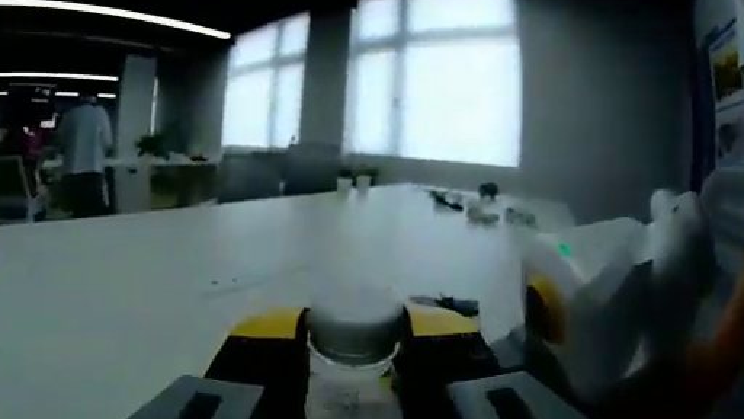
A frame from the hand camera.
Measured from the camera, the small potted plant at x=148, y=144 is 120.9 inches away.
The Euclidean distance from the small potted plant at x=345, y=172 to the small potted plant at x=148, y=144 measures 91.7 inches.
